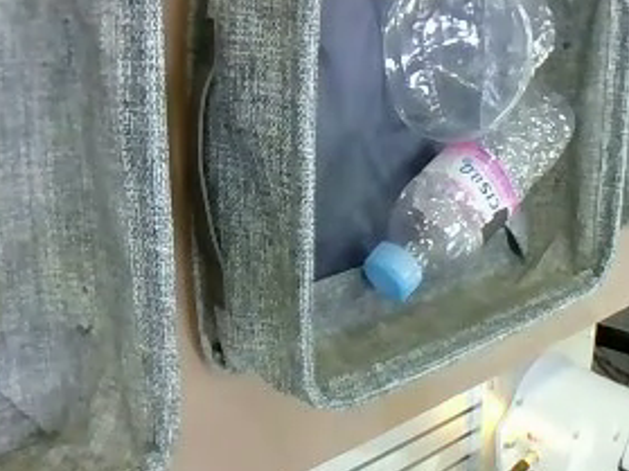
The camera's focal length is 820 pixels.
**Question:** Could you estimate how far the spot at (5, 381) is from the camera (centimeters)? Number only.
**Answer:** 32.0

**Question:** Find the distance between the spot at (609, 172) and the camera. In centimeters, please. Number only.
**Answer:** 51.4

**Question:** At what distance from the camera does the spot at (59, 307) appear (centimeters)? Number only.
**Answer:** 32.4

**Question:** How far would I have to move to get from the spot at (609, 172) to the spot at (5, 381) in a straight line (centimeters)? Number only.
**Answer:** 38.9

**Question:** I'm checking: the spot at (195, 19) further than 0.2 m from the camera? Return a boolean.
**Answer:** True

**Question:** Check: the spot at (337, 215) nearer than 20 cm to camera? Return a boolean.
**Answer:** False

